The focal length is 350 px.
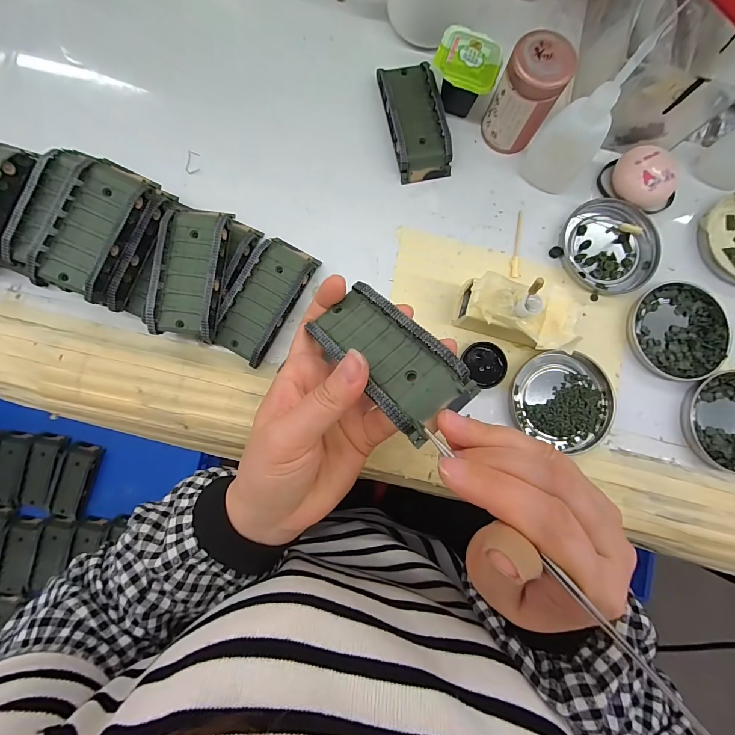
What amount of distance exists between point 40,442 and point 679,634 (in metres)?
1.895

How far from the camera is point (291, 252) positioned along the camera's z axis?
0.908ft

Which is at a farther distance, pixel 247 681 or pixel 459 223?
pixel 459 223

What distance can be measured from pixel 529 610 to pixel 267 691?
0.394 ft

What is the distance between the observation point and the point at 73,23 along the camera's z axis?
316mm

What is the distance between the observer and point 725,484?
0.894ft

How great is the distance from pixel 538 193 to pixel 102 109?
38.1 cm

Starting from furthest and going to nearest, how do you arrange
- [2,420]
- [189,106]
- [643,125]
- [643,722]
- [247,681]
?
[2,420]
[189,106]
[643,125]
[643,722]
[247,681]

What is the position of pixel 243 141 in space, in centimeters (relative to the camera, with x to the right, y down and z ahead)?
(-10.6, -19.4, 30.5)

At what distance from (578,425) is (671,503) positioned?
0.091 meters

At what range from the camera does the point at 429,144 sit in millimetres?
289

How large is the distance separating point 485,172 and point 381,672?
35.2 centimetres

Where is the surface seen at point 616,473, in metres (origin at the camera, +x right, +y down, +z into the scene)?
(0.193, 0.082, 0.274)

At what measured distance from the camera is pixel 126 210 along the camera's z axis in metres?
0.243

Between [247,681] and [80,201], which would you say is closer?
[247,681]

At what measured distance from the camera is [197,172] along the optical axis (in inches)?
11.49

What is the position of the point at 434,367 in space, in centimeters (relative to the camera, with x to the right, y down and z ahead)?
(3.3, 0.0, 17.4)

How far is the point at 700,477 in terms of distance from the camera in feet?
0.899

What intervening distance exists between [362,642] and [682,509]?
26.0 cm

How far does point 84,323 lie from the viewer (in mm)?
278

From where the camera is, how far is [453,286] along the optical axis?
0.289m

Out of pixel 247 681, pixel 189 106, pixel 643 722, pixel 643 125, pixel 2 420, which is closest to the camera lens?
pixel 247 681

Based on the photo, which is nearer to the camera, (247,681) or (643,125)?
(247,681)
